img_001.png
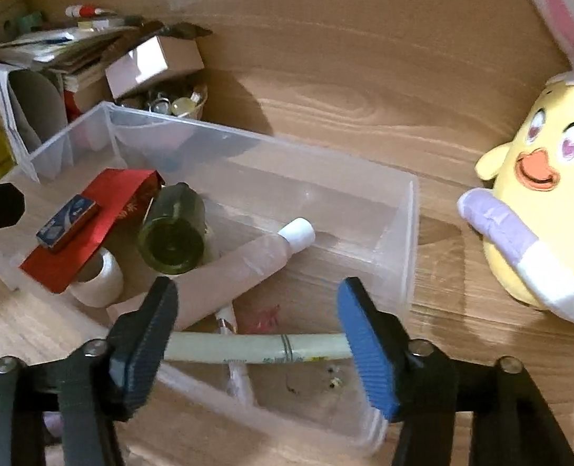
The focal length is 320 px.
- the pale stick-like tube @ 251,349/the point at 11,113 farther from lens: the point at 11,113
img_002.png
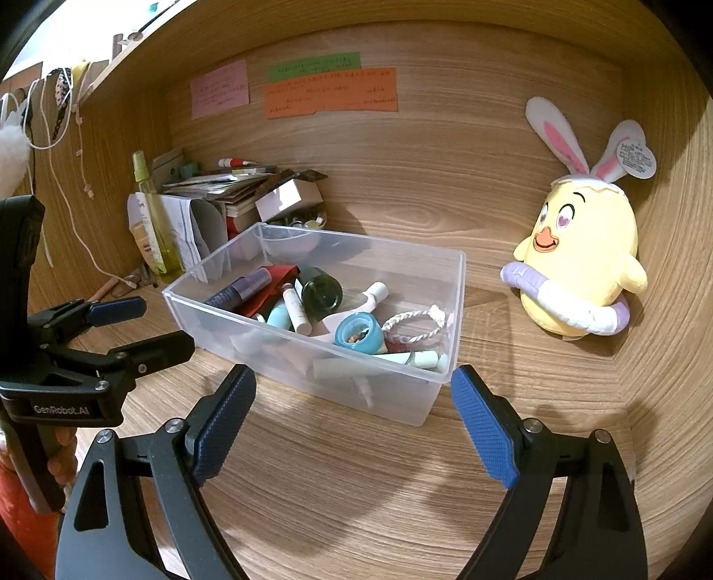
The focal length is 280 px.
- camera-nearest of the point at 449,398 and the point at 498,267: the point at 449,398
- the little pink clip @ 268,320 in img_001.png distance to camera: 7.9 inches
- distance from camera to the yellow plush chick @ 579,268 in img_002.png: 7.3 inches
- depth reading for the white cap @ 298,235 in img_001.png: 8.8 inches
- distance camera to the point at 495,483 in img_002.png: 5.7 inches
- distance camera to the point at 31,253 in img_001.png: 6.9 inches
